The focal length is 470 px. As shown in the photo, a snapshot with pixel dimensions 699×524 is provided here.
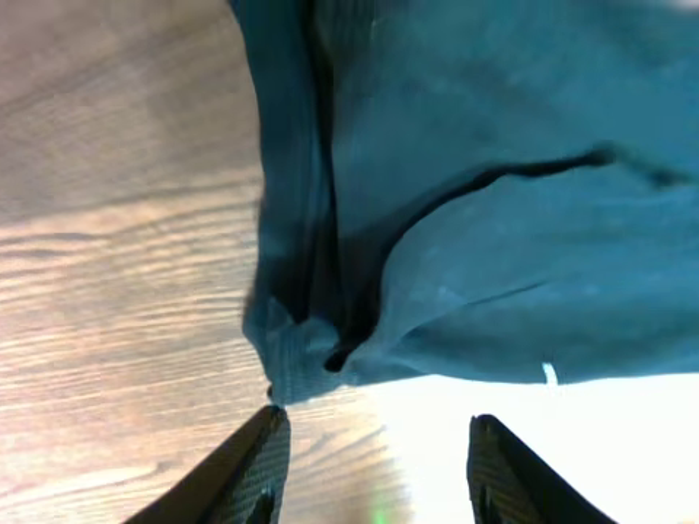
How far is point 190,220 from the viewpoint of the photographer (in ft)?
0.619

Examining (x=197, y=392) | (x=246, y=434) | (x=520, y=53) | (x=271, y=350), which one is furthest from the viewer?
(x=197, y=392)

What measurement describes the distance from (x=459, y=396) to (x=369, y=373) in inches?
2.21

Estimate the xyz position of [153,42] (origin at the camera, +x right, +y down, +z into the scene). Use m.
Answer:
(-0.061, -0.068, 0.151)

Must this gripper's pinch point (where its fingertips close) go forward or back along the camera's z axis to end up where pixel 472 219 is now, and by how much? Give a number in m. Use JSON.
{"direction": "forward", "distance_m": 0.087}

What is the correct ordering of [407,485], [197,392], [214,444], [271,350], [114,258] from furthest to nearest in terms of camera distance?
[407,485], [214,444], [197,392], [271,350], [114,258]

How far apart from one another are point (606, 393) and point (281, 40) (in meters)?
0.238

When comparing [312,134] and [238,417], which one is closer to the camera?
[312,134]

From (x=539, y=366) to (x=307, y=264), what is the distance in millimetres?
125

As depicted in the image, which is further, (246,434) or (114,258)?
(114,258)

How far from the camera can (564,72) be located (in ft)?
0.502

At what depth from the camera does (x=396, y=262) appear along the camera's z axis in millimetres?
192

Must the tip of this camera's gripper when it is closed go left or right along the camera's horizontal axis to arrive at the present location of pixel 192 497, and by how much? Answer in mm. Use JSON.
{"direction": "left", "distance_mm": 25}

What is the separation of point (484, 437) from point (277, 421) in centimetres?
3.7

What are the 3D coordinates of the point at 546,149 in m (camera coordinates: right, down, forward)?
(0.072, -0.041, 0.168)

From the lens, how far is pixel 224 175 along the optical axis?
17.7 cm

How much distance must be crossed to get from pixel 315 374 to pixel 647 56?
0.187 meters

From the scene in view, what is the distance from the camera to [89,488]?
30.2cm

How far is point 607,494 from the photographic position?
0.314 m

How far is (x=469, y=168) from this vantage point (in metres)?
0.173

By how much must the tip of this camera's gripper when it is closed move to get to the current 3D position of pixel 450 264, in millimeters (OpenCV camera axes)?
(36, -33, 96)

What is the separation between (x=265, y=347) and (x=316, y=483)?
0.428 feet

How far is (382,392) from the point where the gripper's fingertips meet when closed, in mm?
158

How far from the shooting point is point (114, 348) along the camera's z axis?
0.230 metres

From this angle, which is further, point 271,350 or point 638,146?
point 271,350

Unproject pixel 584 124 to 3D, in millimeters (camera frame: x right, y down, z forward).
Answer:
(84, -49, 163)

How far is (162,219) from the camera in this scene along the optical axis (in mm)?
188
